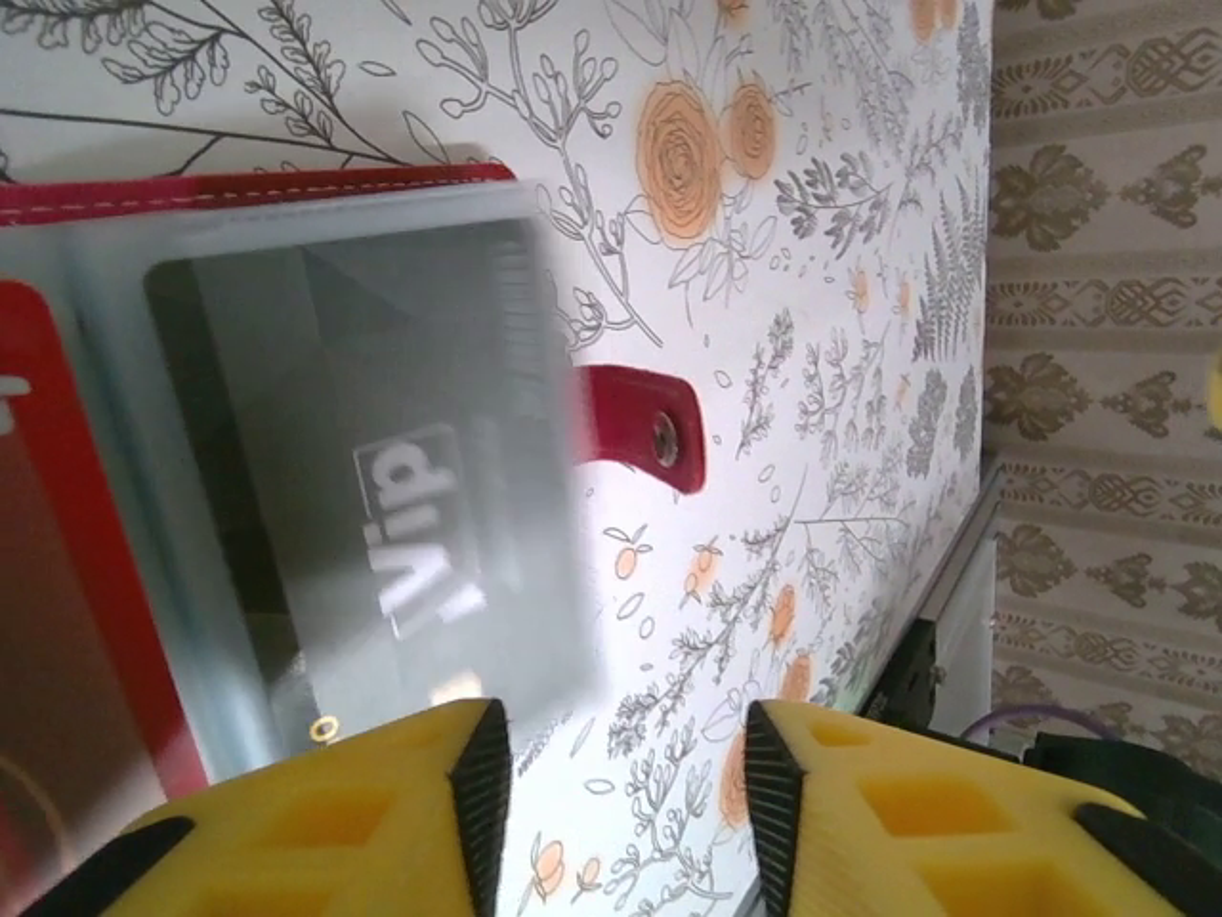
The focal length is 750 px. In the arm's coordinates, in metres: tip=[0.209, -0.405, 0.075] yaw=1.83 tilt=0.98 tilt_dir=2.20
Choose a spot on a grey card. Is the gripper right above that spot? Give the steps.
Grey card: pixel (382, 480)
Where the gripper would land: (407, 652)
Offset right in the image ≈ -0.003 m
Offset up in the image ≈ 0.029 m
Image right, in the arm's axes = (cos(yaw), sin(yaw)) = (cos(1.83), sin(1.83)) = (-0.256, 0.967)
Image up, in the arm's axes = (-sin(yaw), cos(yaw)) = (-0.967, -0.256)
Move = offset right × image right + offset up × image up = -0.003 × (-0.256, 0.967) + 0.029 × (-0.967, -0.256) = (-0.027, -0.010) m
Target = tip + move = (0.209, -0.405) + (-0.027, -0.010) = (0.182, -0.415) m
Length of the move = √((-0.027)² + (-0.010)²) = 0.029 m
Lined up (within 0.02 m)? 0.029 ≥ 0.02, so no
